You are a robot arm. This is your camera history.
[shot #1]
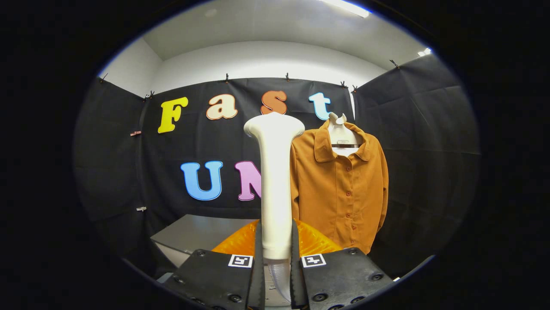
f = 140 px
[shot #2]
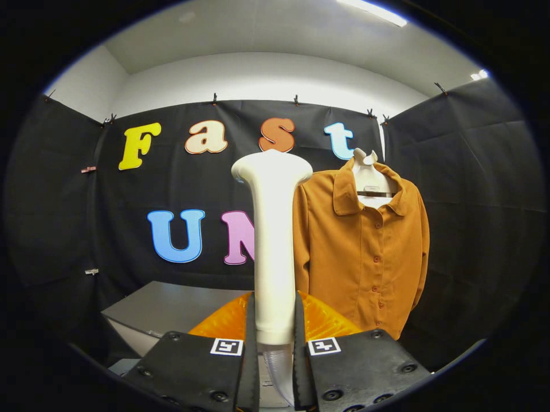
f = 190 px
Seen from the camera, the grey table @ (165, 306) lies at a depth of 392 mm.
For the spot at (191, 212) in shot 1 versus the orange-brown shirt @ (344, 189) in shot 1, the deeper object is the spot at (191, 212) in shot 1.
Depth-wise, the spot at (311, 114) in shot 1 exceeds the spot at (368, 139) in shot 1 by 564 mm.
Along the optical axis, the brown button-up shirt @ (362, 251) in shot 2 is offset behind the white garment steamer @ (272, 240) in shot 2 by 288 mm.
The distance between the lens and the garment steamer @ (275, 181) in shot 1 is 131 mm.
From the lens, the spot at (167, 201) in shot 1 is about 785 mm away.
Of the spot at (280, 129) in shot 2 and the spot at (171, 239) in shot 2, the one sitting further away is the spot at (280, 129) in shot 2.
